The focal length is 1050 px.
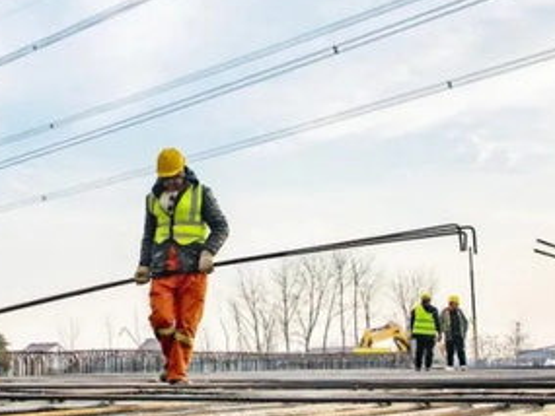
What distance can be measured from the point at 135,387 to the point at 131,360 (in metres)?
18.6

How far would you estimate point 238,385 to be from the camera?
7.00 m

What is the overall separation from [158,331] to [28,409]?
3.71 m

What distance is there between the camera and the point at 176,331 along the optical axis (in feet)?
24.5

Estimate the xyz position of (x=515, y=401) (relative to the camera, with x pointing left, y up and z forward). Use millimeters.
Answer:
(-892, -735, 4102)

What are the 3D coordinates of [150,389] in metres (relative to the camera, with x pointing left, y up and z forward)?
(0.71, -1.03, 5.88)

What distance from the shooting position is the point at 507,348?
46907mm

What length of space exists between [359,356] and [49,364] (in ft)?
26.5

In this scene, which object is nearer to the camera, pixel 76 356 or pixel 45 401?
pixel 45 401

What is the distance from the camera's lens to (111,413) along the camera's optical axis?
370 centimetres

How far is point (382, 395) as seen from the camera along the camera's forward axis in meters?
4.93

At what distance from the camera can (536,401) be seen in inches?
163

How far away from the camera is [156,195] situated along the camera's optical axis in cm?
770

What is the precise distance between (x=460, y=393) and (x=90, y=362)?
2076 centimetres

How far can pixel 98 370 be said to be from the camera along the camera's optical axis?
24381 millimetres

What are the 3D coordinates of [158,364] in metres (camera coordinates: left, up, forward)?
(2.69, -3.56, 23.70)

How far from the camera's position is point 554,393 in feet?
15.5

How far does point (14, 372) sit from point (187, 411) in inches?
753

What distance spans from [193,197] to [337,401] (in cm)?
330
